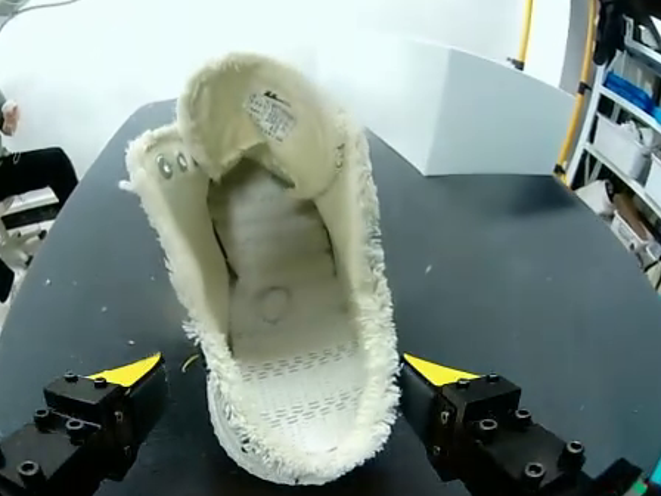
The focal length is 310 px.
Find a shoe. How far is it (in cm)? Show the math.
Pixel: (298, 405)
Edges: (182, 303), (378, 233)
Size in the image = sqrt((378 - 182)**2 + (303 - 233)**2) = 208 px
Actual size ~ 7.6 cm
Distance from the camera = focal length * actual size / size in the image = 310 * 7.6 / 208 = 11.3 cm
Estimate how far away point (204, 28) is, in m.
1.106
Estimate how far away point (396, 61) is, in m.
0.294
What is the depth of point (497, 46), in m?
1.189
